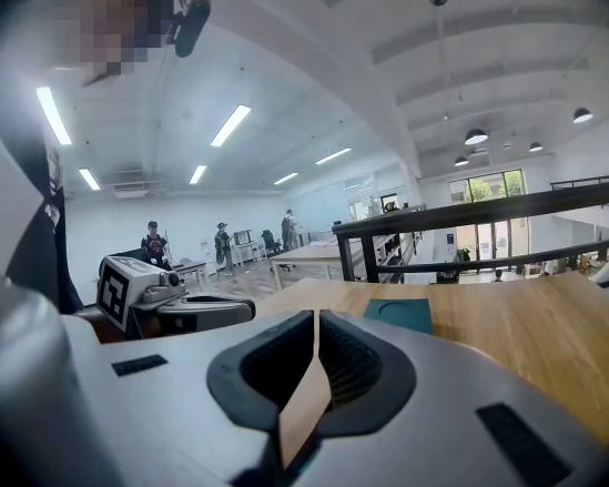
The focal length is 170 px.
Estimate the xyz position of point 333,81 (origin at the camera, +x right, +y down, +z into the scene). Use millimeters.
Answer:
(220, -1364, 1041)

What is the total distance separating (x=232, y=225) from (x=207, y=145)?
3.228m

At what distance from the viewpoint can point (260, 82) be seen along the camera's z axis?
7.556ft

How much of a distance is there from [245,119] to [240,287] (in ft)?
13.923

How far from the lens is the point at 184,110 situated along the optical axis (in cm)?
242.1

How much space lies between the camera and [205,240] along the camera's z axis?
5.794m

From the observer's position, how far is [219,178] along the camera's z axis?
20.095 feet

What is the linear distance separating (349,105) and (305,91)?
7.399ft

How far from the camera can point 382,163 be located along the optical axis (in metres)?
5.035

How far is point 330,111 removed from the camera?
3.524 meters

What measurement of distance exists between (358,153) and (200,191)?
6.018 meters

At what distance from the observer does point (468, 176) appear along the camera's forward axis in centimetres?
466.3

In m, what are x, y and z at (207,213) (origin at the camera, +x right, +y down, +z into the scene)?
(-3.680, -1.085, 5.910)

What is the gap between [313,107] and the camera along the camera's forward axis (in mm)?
3289

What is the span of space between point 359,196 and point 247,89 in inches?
183.27

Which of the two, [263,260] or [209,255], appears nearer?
[209,255]

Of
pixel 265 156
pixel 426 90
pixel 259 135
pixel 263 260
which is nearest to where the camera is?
pixel 426 90

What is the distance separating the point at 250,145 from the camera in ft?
15.224

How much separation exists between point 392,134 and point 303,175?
474.8 cm

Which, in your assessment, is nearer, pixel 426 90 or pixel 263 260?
pixel 426 90

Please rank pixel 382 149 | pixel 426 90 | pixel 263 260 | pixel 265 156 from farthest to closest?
1. pixel 263 260
2. pixel 265 156
3. pixel 382 149
4. pixel 426 90

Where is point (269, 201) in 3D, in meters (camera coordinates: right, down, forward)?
(-1.673, -1.948, 7.620)

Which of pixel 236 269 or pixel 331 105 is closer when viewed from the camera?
pixel 331 105
